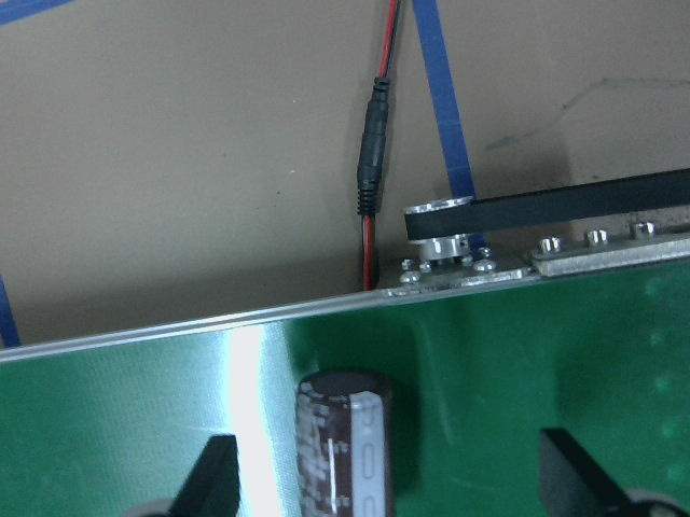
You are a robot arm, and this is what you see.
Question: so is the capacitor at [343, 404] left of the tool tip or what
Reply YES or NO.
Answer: YES

